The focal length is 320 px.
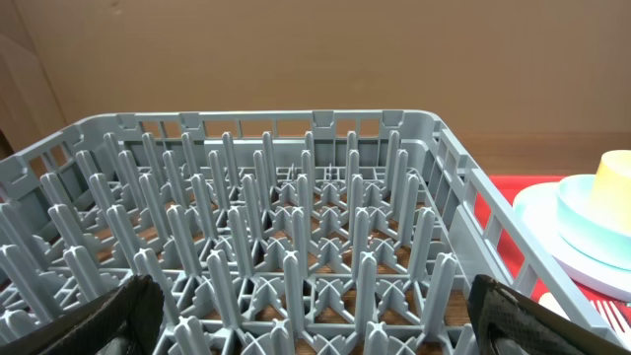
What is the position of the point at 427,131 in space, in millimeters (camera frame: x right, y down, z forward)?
(147, -62, 423)

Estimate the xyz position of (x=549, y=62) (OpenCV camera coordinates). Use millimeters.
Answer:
(398, -198, 540)

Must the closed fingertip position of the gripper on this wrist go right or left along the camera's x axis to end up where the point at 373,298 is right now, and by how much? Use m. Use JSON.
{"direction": "right", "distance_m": 0.041}

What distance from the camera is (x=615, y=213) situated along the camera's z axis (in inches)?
11.64

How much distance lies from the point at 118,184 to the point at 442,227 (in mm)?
438

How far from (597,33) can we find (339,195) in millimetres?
508

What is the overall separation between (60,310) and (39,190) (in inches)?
7.28

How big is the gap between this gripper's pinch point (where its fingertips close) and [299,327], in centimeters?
17.9

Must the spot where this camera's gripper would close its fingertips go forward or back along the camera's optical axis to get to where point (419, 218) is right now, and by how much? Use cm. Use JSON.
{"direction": "forward", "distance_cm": 16.5}

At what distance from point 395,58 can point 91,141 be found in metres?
0.491

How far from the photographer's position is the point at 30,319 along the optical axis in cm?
18.5

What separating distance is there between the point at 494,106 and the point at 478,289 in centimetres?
59.0

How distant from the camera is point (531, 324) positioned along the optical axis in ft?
0.223

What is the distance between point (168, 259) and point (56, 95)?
535mm

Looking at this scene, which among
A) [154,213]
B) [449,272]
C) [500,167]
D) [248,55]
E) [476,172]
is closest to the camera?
[449,272]

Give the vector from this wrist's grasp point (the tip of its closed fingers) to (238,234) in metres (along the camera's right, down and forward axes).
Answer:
(-0.065, 0.013, 0.175)

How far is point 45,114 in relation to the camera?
635mm

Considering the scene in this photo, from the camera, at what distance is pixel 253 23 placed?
54.0 cm

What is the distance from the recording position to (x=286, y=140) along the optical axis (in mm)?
464

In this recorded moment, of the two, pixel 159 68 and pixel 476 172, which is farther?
pixel 159 68

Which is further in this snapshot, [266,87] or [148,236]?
[266,87]

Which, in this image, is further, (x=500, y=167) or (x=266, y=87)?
(x=266, y=87)

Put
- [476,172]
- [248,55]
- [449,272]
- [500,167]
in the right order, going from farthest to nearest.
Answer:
[248,55], [500,167], [476,172], [449,272]

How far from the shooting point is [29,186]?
36.4 cm

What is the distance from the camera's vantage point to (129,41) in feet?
1.863

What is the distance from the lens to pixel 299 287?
22.5 centimetres

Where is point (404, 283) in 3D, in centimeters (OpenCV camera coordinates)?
(8.0, 9.6, 29.2)
